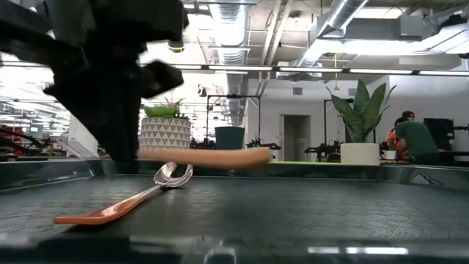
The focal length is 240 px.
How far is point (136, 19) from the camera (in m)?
0.17
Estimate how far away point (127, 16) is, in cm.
17.0
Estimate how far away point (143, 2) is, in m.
0.17
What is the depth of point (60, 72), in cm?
17.5
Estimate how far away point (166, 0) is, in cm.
18.0
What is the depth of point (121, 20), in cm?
17.2
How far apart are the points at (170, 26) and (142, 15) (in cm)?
2.4
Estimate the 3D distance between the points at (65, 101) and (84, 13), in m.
0.07
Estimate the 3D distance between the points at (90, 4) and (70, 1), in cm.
2.2
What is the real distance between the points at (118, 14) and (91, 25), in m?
0.02
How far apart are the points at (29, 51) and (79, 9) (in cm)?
5.0
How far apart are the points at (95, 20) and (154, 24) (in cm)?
4.2
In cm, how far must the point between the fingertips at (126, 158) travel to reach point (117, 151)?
1.0
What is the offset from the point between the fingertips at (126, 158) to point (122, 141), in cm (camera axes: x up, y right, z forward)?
1.5, 0.0, -0.9
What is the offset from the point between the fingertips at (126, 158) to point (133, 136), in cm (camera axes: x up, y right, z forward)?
1.9, 0.4, 0.4
